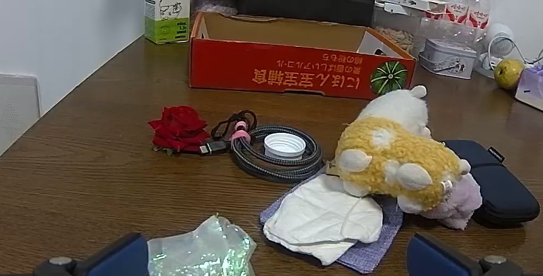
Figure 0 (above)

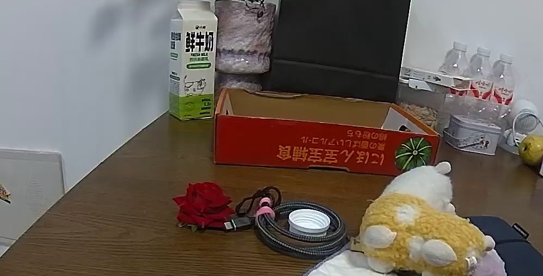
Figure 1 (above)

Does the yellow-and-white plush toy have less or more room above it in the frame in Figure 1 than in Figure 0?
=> More.
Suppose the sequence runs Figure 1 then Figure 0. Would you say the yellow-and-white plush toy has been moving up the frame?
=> Yes.
